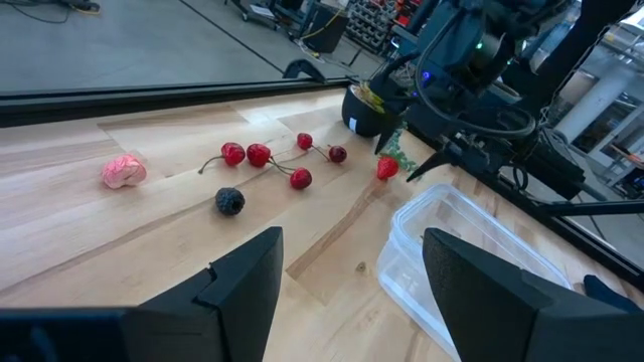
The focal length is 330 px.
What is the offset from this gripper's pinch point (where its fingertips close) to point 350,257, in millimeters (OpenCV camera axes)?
(15, 54, 210)

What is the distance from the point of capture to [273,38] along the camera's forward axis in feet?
10.833

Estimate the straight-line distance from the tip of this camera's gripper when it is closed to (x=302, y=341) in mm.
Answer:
154

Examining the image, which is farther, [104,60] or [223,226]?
[104,60]

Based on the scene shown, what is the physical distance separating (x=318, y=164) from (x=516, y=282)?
1.202 feet

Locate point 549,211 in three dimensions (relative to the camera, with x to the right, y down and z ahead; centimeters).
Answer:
(54.6, 6.8, 78.3)

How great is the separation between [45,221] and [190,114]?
0.668 feet

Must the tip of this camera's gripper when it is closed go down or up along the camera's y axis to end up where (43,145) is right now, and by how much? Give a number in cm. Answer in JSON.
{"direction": "up", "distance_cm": 5.0}

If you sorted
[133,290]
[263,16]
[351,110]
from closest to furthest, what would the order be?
1. [133,290]
2. [351,110]
3. [263,16]

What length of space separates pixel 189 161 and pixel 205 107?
12.2cm

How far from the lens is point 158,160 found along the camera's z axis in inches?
11.82

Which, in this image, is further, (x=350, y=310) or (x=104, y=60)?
(x=104, y=60)

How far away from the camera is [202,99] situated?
1.366 feet

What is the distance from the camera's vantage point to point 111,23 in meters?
2.096

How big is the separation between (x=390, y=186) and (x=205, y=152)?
262mm

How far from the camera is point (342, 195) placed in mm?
395

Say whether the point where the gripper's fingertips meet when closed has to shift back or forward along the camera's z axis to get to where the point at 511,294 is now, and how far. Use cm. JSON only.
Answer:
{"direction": "back", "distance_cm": 4.6}

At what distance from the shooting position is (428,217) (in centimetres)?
40.3

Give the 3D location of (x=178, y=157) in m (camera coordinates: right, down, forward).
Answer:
(-0.143, -0.026, 0.317)

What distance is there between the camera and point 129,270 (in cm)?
21.4

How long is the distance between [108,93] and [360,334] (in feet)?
1.070

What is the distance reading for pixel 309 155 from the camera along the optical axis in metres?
0.437

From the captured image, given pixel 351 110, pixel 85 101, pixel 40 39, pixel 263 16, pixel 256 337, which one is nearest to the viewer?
pixel 256 337

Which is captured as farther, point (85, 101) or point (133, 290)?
point (85, 101)

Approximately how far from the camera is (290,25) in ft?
11.584

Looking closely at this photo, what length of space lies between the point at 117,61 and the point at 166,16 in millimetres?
1040

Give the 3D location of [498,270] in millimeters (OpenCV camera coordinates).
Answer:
(39, 20, 73)
